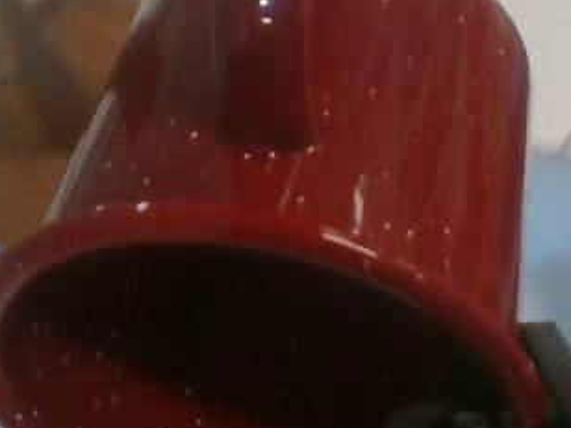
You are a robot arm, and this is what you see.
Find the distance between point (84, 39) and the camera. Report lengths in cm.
~50.2 centimetres
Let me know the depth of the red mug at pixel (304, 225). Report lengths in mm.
~136 millimetres
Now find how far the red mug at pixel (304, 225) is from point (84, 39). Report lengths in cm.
~38.6 centimetres
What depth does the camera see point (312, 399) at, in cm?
~22.0 centimetres
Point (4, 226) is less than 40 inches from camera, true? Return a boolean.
True
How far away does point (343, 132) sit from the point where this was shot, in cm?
~15.1 centimetres
